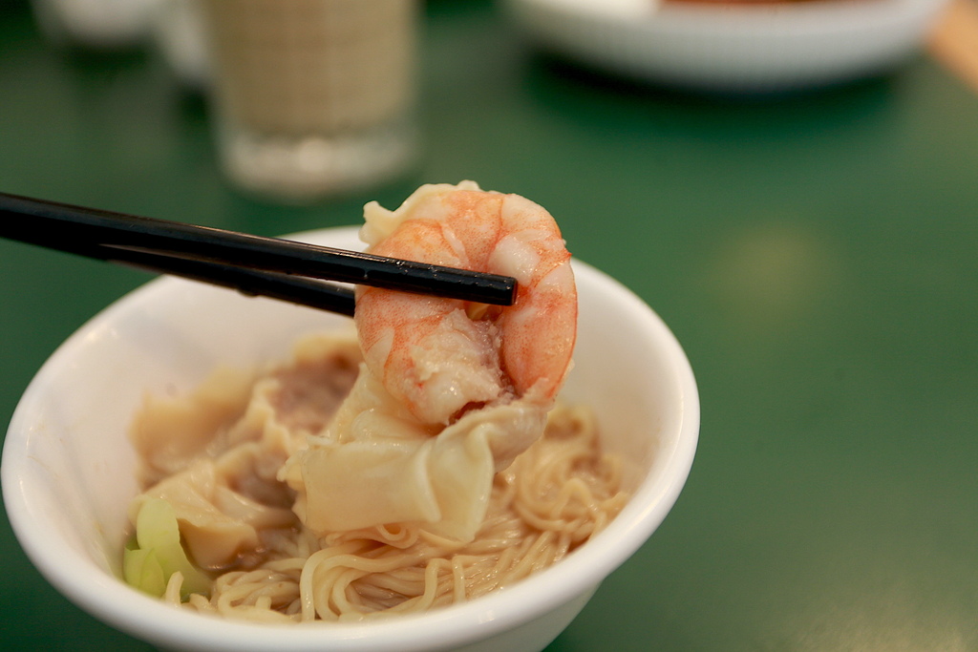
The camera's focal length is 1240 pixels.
Question: Looking at the picture, what's the actual width of the shrimp? Give it in cm.
Answer: 3.8 cm.

Question: depth of the shrimp
Give it in cm.
Answer: 20.8 cm.

Question: Let me know the depth of the green vegetable. Give it in cm.
Answer: 21.5 cm.

